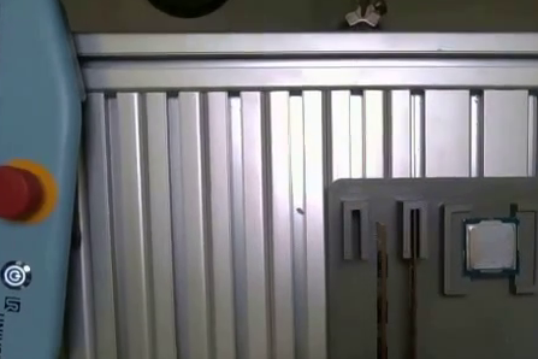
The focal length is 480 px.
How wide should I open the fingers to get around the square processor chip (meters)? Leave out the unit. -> 0.033
